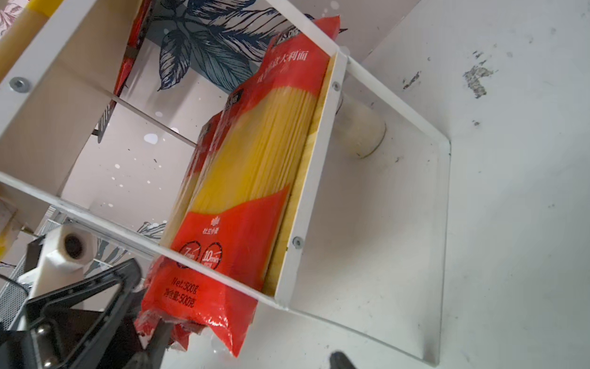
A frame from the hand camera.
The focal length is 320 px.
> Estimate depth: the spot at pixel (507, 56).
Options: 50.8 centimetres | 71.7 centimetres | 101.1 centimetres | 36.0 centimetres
36.0 centimetres
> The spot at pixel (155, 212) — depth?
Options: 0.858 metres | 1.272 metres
0.858 metres
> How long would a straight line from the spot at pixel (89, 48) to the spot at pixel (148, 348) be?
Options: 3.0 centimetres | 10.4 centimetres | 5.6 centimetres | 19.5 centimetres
19.5 centimetres
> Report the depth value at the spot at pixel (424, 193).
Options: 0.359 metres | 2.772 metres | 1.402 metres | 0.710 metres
0.359 metres
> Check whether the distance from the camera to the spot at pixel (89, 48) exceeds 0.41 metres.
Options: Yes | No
No
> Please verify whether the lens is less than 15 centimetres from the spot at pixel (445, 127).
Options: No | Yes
No
